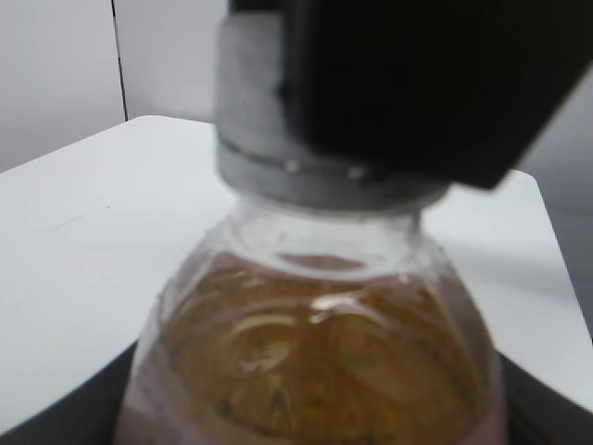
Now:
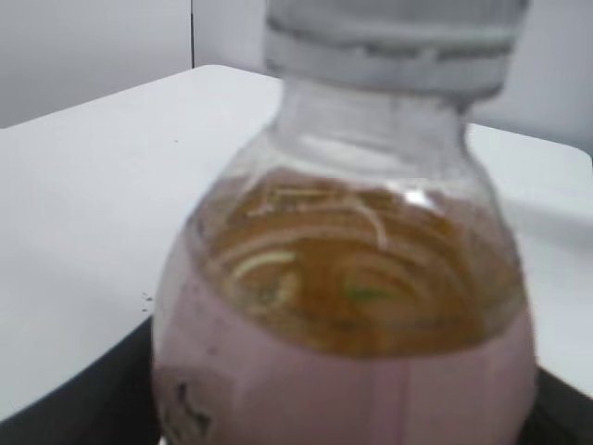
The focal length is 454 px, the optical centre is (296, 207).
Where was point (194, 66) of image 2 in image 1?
[127, 117]
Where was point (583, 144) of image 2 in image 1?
[527, 171]
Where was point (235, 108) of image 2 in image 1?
[175, 162]
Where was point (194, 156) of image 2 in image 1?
[131, 224]
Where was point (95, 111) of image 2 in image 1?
[15, 181]
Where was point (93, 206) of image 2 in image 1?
[11, 301]
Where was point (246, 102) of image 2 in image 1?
[186, 155]
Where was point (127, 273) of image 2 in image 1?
[53, 388]
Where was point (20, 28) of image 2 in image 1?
out of view
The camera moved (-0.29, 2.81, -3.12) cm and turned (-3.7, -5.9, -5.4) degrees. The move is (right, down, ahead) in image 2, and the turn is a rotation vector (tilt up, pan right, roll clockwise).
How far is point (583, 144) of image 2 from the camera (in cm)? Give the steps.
Same point in image 1: (527, 171)
Lens distortion: small
Without the rotation = (527, 171) rotated by (3.7, 5.9, 5.4) degrees = (595, 164)
Disparity in y = 164 - 144 = 20 px
Pixels from centre = 164 - 207 = -43 px
Depth = (focal length * move down - pixels from centre * move ahead) / disparity = (454 * 2.81 - (-43) * (-3.12)) / 20 = (1275.74 - 134.16) / 20 = 1141.58 / 20 = 57.1 cm
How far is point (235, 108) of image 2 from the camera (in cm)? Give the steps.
Same point in image 1: (175, 162)
Lens distortion: small
Without the rotation = (175, 162) rotated by (3.7, 5.9, 5.4) degrees = (229, 125)
Disparity in y = 125 - 108 = 17 px
Pixels from centre = 125 - 207 = -82 px
Depth = (focal length * move down - pixels from centre * move ahead) / disparity = (454 * 2.81 - (-82) * (-3.12)) / 17 = (1275.74 - 255.84) / 17 = 1019.9 / 17 = 60.0 cm
